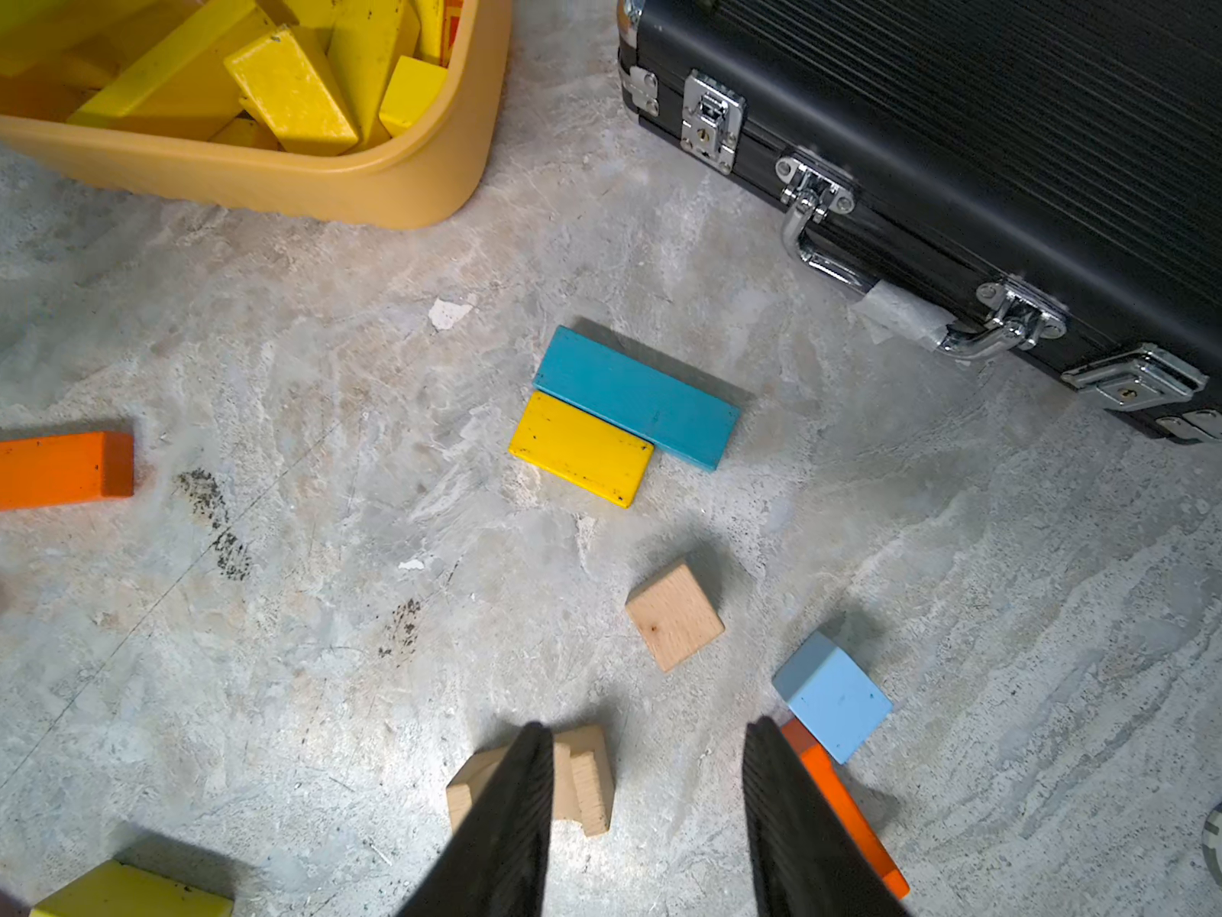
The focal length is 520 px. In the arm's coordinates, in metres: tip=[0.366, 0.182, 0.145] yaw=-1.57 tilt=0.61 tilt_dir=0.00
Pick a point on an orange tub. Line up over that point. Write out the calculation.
Orange tub: pixel (247, 179)
Where the gripper would land: (634, 634)
Gap right in the picture ≈ -0.161 m
Gap up in the picture ≈ 0.170 m
Picture right, in the arm's axes = (cos(yaw), sin(yaw)) = (cos(-1.57), sin(-1.57)) = (0.001, -1.000)
Picture up, in the arm's axes = (-sin(yaw), cos(yaw)) = (1.000, 0.001)
Move = gap right × picture right + gap up × picture up = -0.161 × (0.001, -1.000) + 0.170 × (1.000, 0.001) = (0.170, 0.161) m
Target = tip + move = (0.366, 0.182) + (0.170, 0.161) = (0.536, 0.343) m
Length of the move = √(0.170² + 0.161²) = 0.234 m
Already lined up (within 0.02 m)? 0.234 ≥ 0.02, so no
